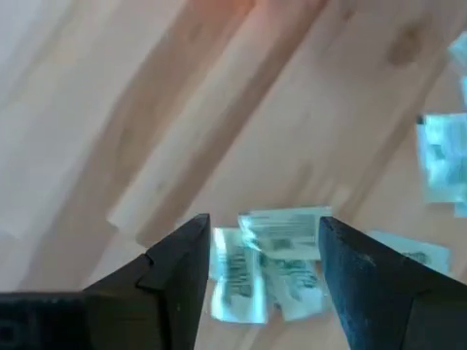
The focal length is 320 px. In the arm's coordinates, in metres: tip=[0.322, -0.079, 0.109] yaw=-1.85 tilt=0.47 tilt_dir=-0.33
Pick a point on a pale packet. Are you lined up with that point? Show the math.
Pale packet: pixel (445, 130)
Where the gripper would land: (252, 226)
Offset right in the image ~ 0.138 m
Offset up in the image ~ 0.067 m
Image right, in the arm's axes = (cos(yaw), sin(yaw)) = (cos(-1.85), sin(-1.85)) = (-0.276, -0.961)
Image up, in the arm's axes = (-sin(yaw), cos(yaw)) = (0.961, -0.276)
Move = offset right * image right + offset up * image up = 0.138 * (-0.276, -0.961) + 0.067 * (0.961, -0.276) = (0.026, -0.151) m
Target = tip + move = (0.322, -0.079) + (0.026, -0.151) = (0.348, -0.230) m
Length of the move = sqrt(0.026**2 + (-0.151)**2) = 0.153 m
Lined up (within 0.02 m)? 0.153 >= 0.02, so no
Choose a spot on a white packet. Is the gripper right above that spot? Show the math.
White packet: pixel (280, 229)
Where the gripper would land: (252, 226)
Offset right in the image ~ 0.020 m
Offset up in the image ~ -0.003 m
Image right, in the arm's axes = (cos(yaw), sin(yaw)) = (cos(-1.85), sin(-1.85)) = (-0.276, -0.961)
Image up, in the arm's axes = (-sin(yaw), cos(yaw)) = (0.961, -0.276)
Move = offset right * image right + offset up * image up = 0.020 * (-0.276, -0.961) + (-0.003) * (0.961, -0.276) = (-0.008, -0.018) m
Target = tip + move = (0.322, -0.079) + (-0.008, -0.018) = (0.314, -0.097) m
Length of the move = sqrt((-0.008)**2 + (-0.018)**2) = 0.01970 m
Lined up (within 0.02 m)? 0.01970 < 0.02, so yes
